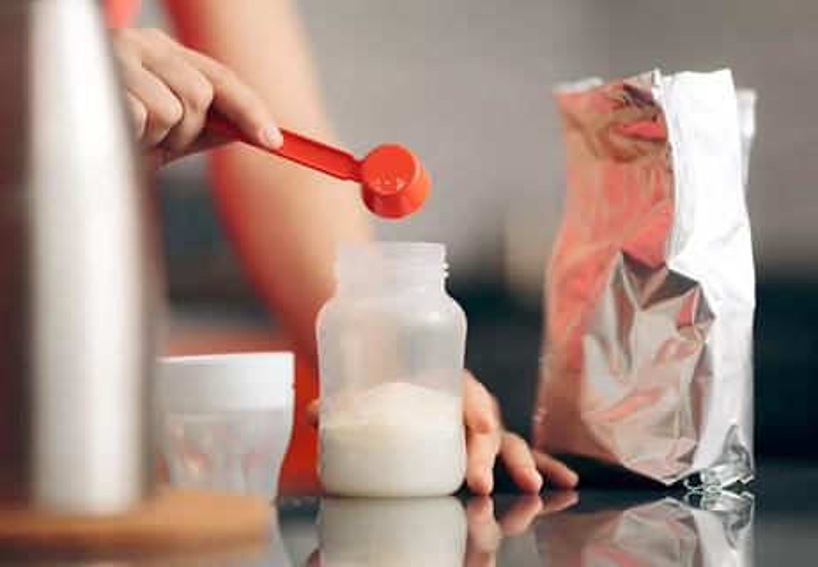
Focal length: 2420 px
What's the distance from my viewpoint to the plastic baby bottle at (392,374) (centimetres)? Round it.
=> 107
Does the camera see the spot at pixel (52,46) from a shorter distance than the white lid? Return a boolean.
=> true
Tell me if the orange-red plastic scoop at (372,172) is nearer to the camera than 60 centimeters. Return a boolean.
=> false
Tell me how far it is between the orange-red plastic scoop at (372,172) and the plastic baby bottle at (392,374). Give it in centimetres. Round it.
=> 9
